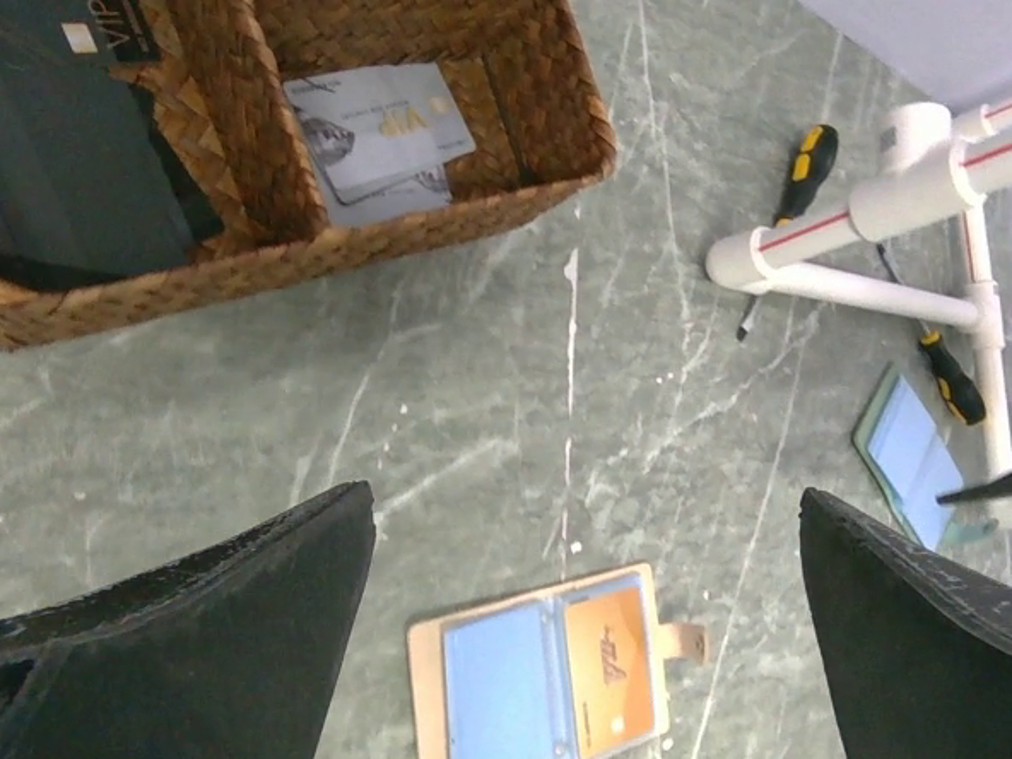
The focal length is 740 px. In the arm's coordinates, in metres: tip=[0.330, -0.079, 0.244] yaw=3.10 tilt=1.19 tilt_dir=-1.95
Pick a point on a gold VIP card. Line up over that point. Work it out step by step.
Gold VIP card: at (607, 648)
Spot straight below the gripper: (272, 525)
Offset right in the image ~ 0.185 m
Offset up in the image ~ -0.064 m
Image right, in the arm's axes = (cos(yaw), sin(yaw)) = (cos(3.10), sin(3.10)) = (-0.999, 0.042)
Image up, in the arm's axes = (-sin(yaw), cos(yaw)) = (-0.042, -0.999)
Move = offset right * image right + offset up * image up = 0.185 * (-0.999, 0.042) + (-0.064) * (-0.042, -0.999) = (-0.182, 0.072) m
New position = tip + move = (0.330, -0.079) + (-0.182, 0.072) = (0.148, -0.007) m
Distance to move = sqrt((-0.182)**2 + 0.072**2) = 0.196 m
Already lined up (within 0.02 m)? 0.196 >= 0.02, so no
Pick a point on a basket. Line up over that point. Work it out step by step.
Basket: at (501, 43)
Spot straight below the gripper: (272, 525)
Offset right in the image ~ 0.081 m
Offset up in the image ~ 0.254 m
Image right, in the arm's axes = (cos(yaw), sin(yaw)) = (cos(3.10), sin(3.10)) = (-0.999, 0.042)
Image up, in the arm's axes = (-sin(yaw), cos(yaw)) = (-0.042, -0.999)
Move = offset right * image right + offset up * image up = 0.081 * (-0.999, 0.042) + 0.254 * (-0.042, -0.999) = (-0.092, -0.250) m
New position = tip + move = (0.330, -0.079) + (-0.092, -0.250) = (0.238, -0.329) m
Distance to move = sqrt((-0.092)**2 + (-0.250)**2) = 0.266 m
Already lined up (within 0.02 m)? 0.266 >= 0.02, so no
